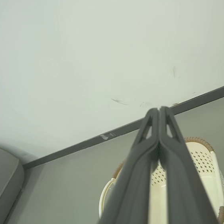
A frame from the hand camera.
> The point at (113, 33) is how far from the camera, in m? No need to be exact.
0.56 m
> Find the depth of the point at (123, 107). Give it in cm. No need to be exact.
77 cm
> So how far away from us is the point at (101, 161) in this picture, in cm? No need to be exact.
85 cm
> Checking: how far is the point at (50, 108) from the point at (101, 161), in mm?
302 mm
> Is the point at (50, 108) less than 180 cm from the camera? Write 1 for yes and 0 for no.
1
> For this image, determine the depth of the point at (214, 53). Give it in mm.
523 mm
